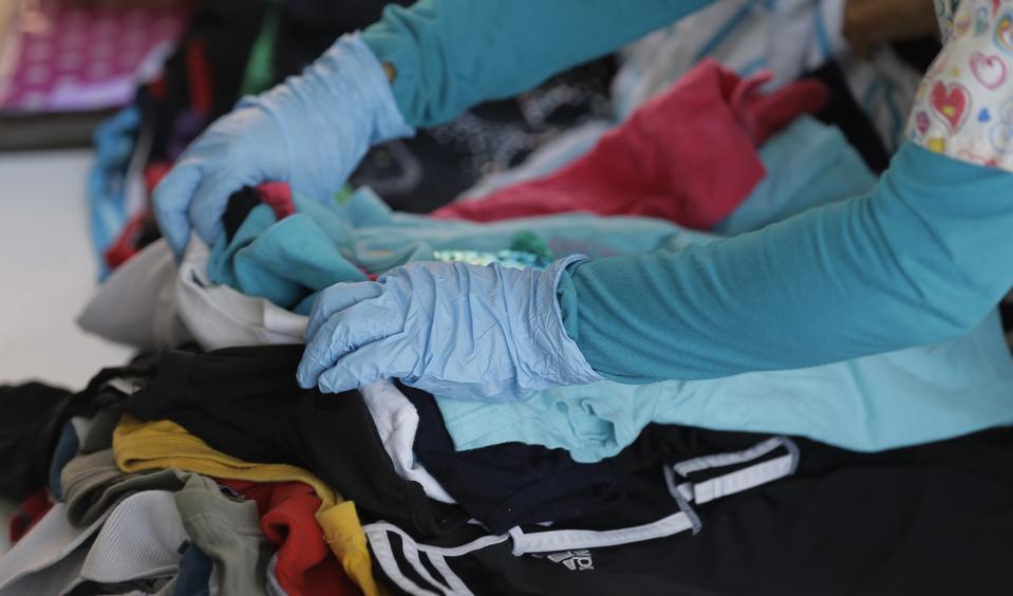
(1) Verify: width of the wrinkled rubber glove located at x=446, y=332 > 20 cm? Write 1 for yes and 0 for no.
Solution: 0
